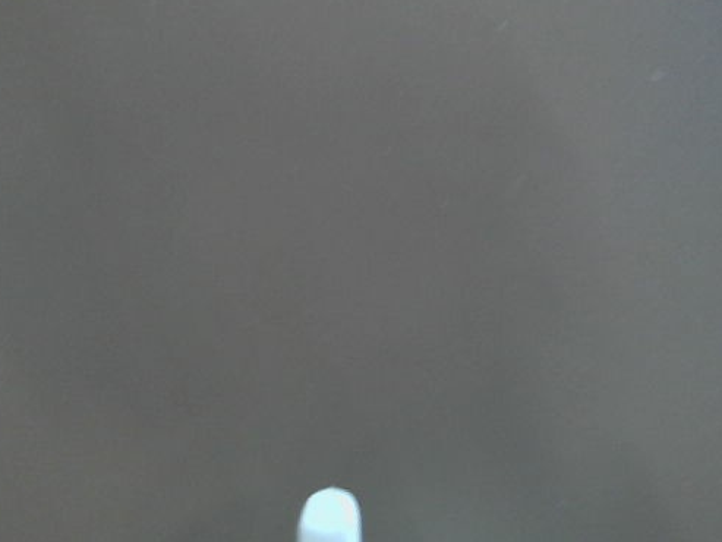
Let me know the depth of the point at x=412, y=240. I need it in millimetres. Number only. 252
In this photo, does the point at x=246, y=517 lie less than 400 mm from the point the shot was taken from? yes
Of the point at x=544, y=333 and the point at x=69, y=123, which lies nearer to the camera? point at x=544, y=333
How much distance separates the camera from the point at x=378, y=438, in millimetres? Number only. 253
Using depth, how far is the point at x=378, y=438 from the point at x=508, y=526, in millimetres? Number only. 56
